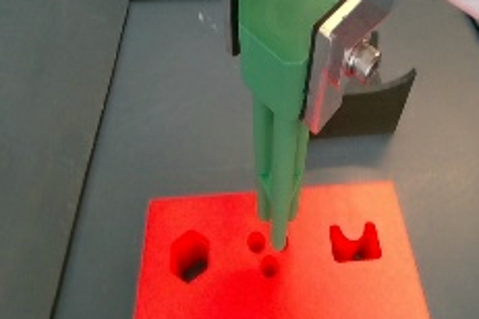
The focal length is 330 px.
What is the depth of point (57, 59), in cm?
37.7
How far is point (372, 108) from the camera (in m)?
0.366
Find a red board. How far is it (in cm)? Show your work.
Pixel: (343, 303)
Edges: (139, 291), (421, 291)
Size in pixels = 421 − 139 = 282 px
Actual size ≈ 22.6 cm
Depth = focal length × actual size / size in pixels = 330 × 22.6 / 282 = 26.4 cm
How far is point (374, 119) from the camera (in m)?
0.378
